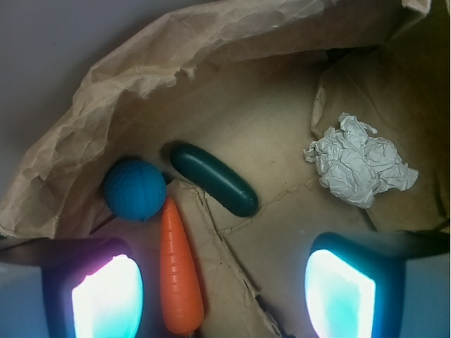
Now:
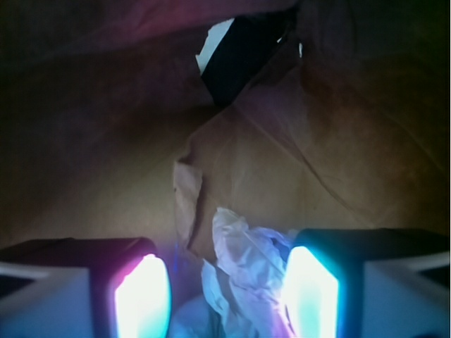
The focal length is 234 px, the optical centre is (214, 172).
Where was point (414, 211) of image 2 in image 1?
[421, 134]
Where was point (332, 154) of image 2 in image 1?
[385, 97]
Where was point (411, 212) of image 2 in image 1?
[419, 134]
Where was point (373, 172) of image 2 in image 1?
[404, 110]
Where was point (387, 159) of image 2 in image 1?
[412, 104]
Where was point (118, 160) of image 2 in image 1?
[276, 85]
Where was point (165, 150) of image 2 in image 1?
[298, 83]
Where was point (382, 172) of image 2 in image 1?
[408, 111]
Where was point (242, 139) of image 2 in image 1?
[340, 82]
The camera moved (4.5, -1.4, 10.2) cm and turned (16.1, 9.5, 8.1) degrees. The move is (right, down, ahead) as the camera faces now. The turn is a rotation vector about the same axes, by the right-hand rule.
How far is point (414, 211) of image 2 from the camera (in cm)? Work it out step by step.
Same point in image 1: (421, 134)
Lens distortion: too large to triangulate
Estimated depth: about 8.2 cm
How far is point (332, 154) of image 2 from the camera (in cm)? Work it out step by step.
Same point in image 1: (385, 97)
Lens distortion: too large to triangulate
Estimated depth: about 8.6 cm
